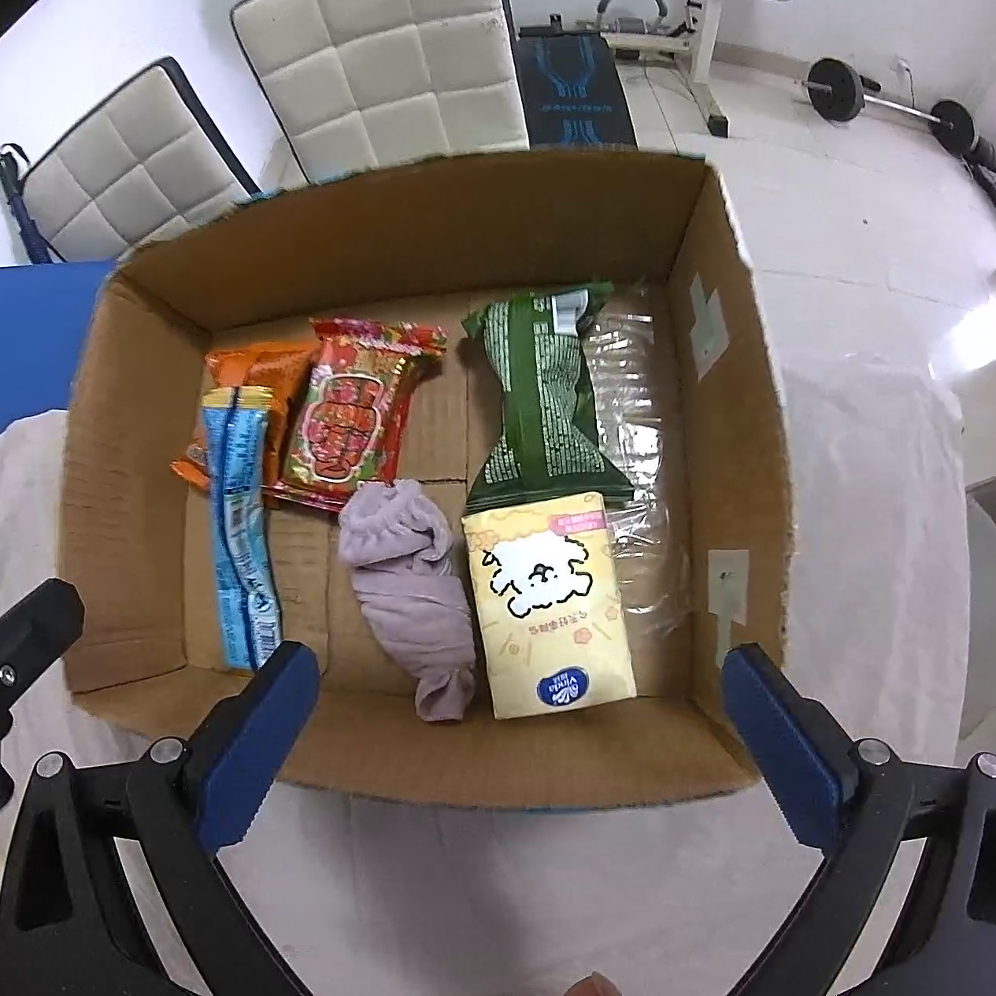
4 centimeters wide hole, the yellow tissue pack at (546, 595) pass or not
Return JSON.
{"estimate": false}
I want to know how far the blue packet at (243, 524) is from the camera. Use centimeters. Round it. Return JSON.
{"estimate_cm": 23}
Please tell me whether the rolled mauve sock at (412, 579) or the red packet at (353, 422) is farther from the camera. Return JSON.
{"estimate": "red packet"}
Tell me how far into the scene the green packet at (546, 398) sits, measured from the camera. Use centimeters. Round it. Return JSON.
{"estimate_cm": 21}
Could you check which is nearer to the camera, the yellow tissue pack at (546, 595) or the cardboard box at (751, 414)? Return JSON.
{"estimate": "cardboard box"}
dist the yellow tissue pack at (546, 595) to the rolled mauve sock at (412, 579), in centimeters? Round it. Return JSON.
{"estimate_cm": 6}
